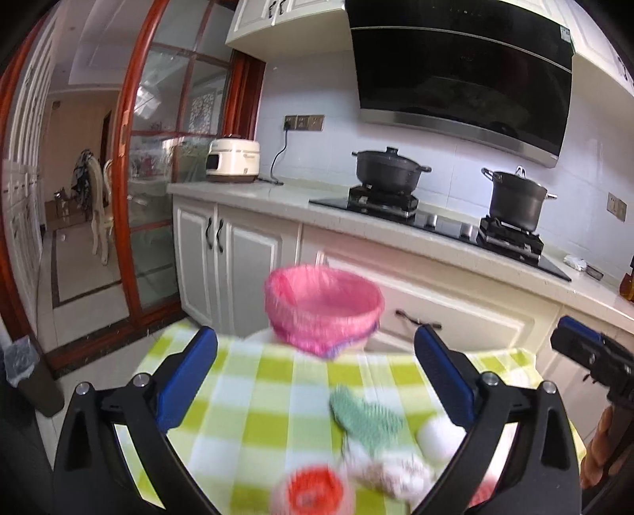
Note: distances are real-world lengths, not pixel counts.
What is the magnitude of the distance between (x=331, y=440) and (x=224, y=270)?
0.790 m

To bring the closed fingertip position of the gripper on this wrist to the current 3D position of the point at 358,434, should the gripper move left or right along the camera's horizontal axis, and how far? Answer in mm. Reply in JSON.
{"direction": "right", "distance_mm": 49}

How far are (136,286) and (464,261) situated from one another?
56.99 inches

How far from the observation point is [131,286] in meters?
1.028

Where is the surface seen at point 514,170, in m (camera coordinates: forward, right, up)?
(0.747, 0.861, 0.391)

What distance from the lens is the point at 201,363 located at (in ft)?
0.301

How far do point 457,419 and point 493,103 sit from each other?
1.035 m

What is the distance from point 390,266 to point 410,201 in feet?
0.851

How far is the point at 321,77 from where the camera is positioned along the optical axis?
106.2 cm

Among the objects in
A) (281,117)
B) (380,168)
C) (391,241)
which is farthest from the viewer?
(281,117)

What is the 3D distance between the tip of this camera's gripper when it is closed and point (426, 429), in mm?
251

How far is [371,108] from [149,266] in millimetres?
1397

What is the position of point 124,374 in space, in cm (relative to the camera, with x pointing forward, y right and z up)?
(81.3, -92.9, -55.2)

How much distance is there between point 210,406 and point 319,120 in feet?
4.255

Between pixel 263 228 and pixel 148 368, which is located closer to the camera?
pixel 148 368

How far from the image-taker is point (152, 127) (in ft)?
2.993

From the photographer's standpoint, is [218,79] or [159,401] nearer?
[159,401]

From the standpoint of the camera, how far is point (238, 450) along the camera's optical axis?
0.720 ft

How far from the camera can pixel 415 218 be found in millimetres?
692

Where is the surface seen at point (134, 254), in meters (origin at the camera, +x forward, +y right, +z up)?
(1.052, -0.976, 0.032)

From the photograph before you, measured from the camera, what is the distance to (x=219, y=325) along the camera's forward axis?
3.489 feet

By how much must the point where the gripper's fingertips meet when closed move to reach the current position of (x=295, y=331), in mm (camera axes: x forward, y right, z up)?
(283, -35, -89)

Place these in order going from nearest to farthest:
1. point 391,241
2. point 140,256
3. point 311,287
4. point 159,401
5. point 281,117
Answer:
point 159,401, point 391,241, point 311,287, point 140,256, point 281,117

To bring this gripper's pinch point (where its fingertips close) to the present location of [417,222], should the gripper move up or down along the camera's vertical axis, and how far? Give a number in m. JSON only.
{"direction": "up", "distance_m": 0.139}

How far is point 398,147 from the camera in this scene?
0.997m

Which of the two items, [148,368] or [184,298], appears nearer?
[148,368]

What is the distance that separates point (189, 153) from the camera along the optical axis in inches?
46.53
